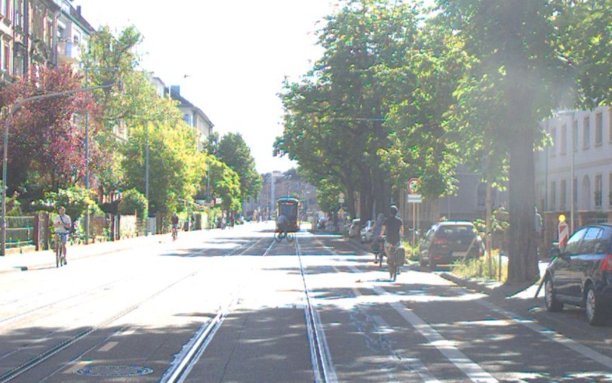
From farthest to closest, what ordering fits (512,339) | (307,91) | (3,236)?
(307,91), (3,236), (512,339)

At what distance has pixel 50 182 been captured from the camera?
70.5m

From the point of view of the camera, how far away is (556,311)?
19842mm

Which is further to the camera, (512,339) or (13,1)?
(13,1)

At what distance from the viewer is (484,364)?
12902 mm

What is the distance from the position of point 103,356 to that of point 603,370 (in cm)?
529

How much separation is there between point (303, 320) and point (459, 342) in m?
3.26

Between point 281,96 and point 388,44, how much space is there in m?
7.45

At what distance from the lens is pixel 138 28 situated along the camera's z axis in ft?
261

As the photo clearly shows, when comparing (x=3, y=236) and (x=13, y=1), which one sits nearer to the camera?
(x=3, y=236)

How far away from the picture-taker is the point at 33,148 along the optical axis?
60397 millimetres

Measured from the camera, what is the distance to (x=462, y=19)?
26.9m

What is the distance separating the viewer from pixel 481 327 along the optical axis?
682 inches

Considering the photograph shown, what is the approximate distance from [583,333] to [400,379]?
612 centimetres

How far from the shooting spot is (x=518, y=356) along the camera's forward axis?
13.7 metres

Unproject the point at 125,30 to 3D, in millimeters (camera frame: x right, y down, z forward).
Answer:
(-11671, -9905, 79140)

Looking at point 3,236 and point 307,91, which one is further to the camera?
point 307,91

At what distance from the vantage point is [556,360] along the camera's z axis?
13405 millimetres

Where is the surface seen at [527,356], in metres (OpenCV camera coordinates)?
(2.51, 1.79, 13.76)

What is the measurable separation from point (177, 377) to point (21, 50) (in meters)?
66.7

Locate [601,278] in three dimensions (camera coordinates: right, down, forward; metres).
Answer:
(4.36, 1.23, 17.90)

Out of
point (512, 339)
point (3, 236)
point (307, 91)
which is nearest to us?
point (512, 339)

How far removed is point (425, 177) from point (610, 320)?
27.3 metres
